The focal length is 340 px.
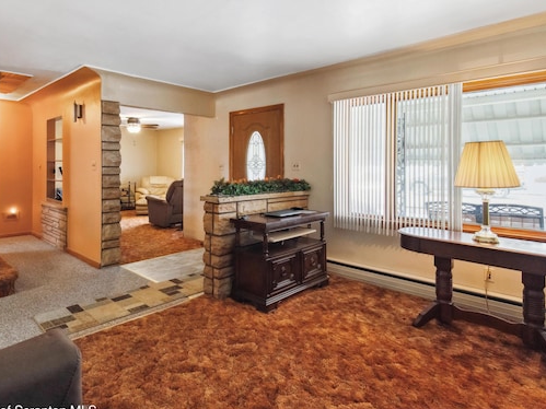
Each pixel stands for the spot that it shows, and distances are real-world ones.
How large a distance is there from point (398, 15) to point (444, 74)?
2.84 feet

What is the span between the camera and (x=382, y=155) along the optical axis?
365cm

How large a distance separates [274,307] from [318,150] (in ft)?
6.61

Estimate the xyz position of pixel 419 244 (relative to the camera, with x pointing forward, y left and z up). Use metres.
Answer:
(2.83, -1.19, -0.32)

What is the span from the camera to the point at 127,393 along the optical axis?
1866 millimetres

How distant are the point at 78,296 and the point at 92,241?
1.23 m

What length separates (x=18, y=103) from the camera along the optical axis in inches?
225

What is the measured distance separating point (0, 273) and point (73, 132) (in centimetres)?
218

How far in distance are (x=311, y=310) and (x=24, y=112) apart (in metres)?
6.17

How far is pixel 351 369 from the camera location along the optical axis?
2.20m

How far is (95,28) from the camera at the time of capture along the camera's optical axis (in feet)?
8.94

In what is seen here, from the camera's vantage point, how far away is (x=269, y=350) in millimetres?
2391

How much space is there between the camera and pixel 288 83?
4383mm

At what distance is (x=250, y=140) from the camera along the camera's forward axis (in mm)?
4890

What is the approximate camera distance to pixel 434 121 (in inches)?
130

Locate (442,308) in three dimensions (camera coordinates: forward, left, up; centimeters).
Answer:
(291, -140, -87)

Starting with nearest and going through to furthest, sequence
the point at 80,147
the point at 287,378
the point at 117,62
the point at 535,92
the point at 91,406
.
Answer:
the point at 91,406 < the point at 287,378 < the point at 535,92 < the point at 117,62 < the point at 80,147

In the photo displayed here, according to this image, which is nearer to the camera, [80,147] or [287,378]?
[287,378]

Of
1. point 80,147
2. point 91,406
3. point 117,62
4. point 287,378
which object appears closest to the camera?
point 91,406

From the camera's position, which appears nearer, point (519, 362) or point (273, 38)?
point (519, 362)

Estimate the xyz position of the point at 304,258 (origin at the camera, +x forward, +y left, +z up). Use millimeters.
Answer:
(3469, -317, -551)

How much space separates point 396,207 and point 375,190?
0.91 ft

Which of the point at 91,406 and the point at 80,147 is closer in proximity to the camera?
the point at 91,406
